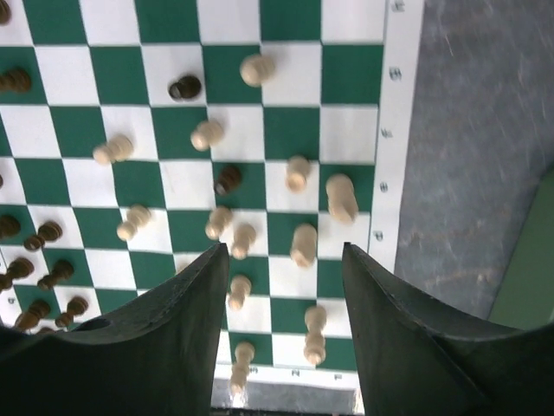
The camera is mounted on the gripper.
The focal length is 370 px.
**What's the distance to the board located at (175, 186) from the camera position, in inches?**
about 10.6 in

**What's the camera depth reading for the surface at (344, 148), in inches?**
about 9.7 in

**Let me know the depth of the surface at (199, 246). Give it in inches.**
about 11.3 in

**Q: distance between the surface at (344, 148) and the board located at (175, 186), in inches?**
about 4.8 in

